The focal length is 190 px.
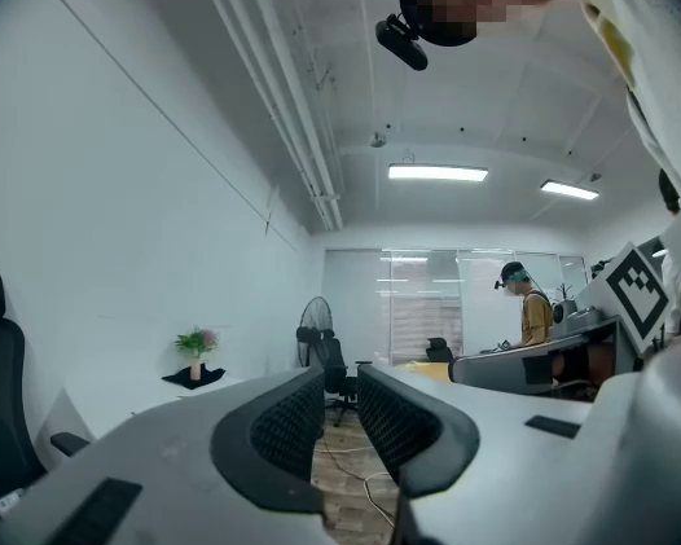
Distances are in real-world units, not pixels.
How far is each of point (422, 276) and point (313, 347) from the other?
1.98 metres

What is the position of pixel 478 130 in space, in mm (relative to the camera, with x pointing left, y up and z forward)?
(-1977, 2030, 2101)

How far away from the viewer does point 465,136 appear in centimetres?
225.7

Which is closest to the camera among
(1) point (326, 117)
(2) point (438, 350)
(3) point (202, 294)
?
(3) point (202, 294)

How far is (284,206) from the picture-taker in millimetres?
2313

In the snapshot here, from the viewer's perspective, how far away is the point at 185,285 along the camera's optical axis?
39.02 inches

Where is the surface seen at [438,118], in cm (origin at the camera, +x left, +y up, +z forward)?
(-131.9, 206.4, 207.6)

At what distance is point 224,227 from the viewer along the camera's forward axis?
4.313 feet

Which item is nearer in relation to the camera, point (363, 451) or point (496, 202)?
point (363, 451)

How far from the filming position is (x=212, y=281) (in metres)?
1.22

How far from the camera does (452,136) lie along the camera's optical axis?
2.30 m

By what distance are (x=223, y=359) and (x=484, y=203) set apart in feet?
14.38

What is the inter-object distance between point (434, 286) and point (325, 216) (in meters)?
1.97

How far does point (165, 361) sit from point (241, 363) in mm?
747

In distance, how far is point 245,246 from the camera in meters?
1.58

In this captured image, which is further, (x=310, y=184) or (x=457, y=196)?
(x=457, y=196)

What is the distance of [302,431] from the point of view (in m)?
0.08

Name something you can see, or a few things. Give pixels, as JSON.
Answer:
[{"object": "person", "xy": [534, 317]}]
